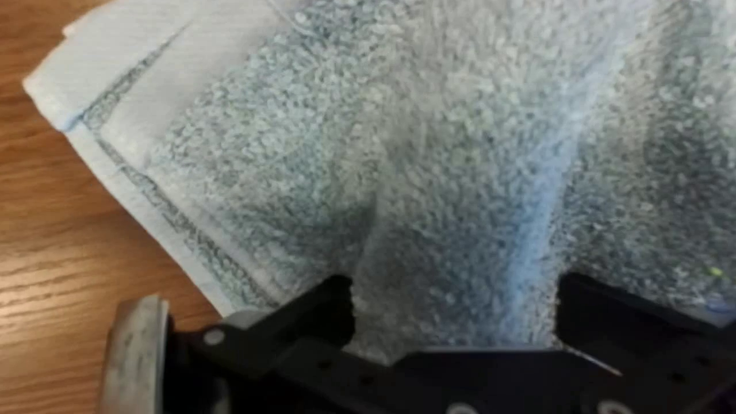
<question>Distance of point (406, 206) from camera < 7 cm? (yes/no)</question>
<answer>No</answer>
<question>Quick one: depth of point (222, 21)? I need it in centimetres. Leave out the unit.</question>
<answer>12.4</answer>
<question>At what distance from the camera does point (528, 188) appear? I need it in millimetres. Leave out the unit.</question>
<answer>125</answer>
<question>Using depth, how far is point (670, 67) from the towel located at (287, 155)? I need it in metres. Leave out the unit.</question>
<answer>0.113</answer>
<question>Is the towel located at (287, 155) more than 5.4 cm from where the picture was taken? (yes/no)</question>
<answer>Yes</answer>
